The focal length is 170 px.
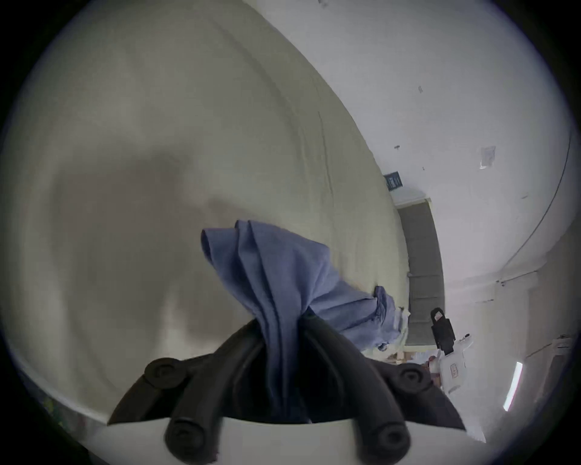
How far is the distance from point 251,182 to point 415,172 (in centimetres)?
138.6

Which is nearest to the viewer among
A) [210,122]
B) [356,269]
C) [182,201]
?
[182,201]

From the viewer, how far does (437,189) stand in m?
1.086

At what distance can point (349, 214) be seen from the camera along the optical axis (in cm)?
34.6

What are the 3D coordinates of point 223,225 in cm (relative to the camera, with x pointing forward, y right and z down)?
(13.2, -5.5, -0.6)

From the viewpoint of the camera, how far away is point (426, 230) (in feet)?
3.485

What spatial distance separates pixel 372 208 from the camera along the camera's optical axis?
538 mm

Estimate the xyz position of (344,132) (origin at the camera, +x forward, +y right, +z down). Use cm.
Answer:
(49.7, 18.1, -34.1)

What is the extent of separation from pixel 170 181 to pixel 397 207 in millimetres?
1601

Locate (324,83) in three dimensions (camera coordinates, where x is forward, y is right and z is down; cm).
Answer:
(57.2, 15.1, -67.9)

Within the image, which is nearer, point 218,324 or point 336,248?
point 218,324

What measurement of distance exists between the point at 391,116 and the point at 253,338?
3.821ft

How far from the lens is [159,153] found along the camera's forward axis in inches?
3.74

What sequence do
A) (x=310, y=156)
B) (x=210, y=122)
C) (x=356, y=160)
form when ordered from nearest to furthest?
1. (x=210, y=122)
2. (x=310, y=156)
3. (x=356, y=160)

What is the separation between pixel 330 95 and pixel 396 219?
2.925 feet

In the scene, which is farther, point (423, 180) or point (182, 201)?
point (423, 180)

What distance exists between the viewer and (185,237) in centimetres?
10.8

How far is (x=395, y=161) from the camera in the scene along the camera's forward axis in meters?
1.010

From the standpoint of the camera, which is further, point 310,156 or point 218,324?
point 310,156

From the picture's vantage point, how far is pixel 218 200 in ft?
0.430

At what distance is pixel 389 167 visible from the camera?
3.529 ft

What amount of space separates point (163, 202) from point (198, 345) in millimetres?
106

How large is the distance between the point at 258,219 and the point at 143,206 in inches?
3.97
